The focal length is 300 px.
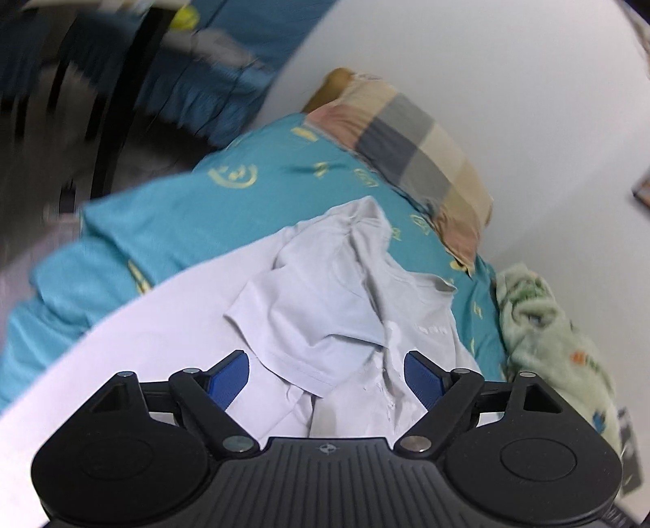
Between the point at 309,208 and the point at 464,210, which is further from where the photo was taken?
the point at 464,210

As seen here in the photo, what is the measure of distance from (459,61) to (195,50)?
926 millimetres

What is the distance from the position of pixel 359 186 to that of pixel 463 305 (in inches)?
15.72

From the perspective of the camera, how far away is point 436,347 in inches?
16.15

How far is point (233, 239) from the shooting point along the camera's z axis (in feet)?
1.100

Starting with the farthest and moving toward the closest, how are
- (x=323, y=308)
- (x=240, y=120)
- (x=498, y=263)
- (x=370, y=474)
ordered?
(x=498, y=263) → (x=240, y=120) → (x=323, y=308) → (x=370, y=474)

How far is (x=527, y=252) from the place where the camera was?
118.5 centimetres

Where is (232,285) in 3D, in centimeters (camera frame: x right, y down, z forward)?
(-8.7, 0.1, 27.0)

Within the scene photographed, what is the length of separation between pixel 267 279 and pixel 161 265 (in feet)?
0.341

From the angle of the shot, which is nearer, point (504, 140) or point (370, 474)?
point (370, 474)

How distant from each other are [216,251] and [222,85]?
65.5 cm

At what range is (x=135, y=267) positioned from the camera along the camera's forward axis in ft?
0.757

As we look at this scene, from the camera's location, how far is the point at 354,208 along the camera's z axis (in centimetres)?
50.7

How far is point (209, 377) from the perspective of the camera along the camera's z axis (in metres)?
0.099

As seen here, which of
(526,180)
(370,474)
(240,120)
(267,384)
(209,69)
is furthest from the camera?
(526,180)

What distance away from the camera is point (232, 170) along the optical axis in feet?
1.376

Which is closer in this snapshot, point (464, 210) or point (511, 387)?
point (511, 387)

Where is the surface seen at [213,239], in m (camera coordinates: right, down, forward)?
(-0.125, -0.049, 0.315)

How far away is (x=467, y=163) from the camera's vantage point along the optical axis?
3.252ft

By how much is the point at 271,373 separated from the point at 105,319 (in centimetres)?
14.2

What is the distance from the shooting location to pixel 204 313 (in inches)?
9.20

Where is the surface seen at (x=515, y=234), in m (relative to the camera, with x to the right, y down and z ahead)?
(0.897, -0.240, 1.241)

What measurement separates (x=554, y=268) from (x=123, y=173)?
1.633 meters
